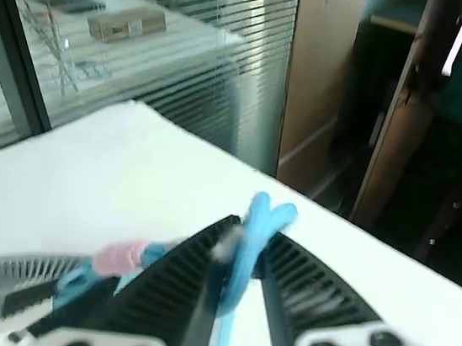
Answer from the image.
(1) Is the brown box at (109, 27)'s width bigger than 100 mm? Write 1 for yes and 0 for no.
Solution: 0
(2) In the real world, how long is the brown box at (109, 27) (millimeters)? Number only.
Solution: 157
